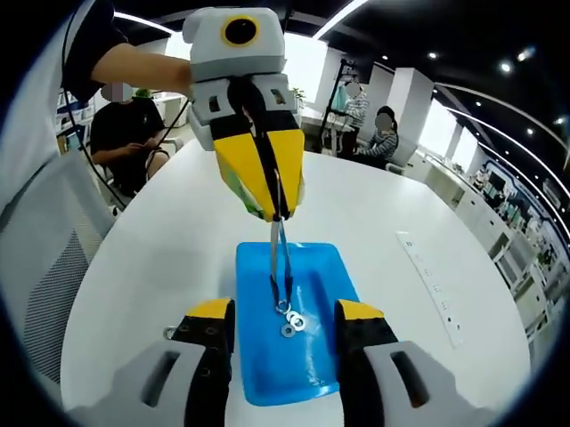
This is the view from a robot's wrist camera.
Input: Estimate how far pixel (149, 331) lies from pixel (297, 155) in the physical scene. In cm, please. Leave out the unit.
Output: 22.4
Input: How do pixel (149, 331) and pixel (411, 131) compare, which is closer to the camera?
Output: pixel (149, 331)
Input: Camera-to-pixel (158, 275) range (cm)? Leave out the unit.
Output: 19.3
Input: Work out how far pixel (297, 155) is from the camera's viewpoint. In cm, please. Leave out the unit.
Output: 9.3
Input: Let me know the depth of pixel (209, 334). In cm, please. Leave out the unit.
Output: 6.7
